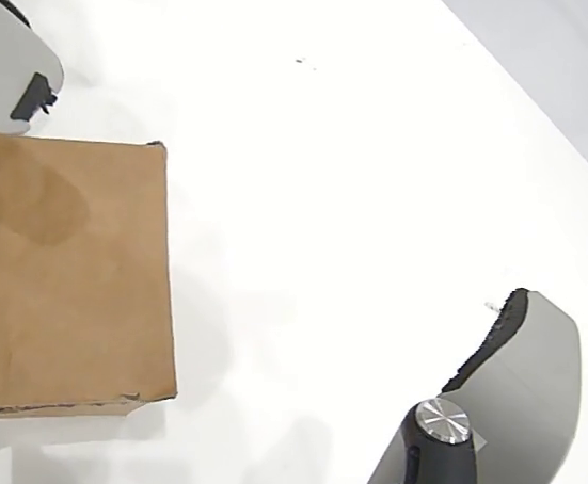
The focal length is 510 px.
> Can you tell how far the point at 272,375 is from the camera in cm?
24.1 cm.
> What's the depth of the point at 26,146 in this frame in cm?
15.0 cm.
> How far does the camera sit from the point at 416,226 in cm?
30.9 cm.
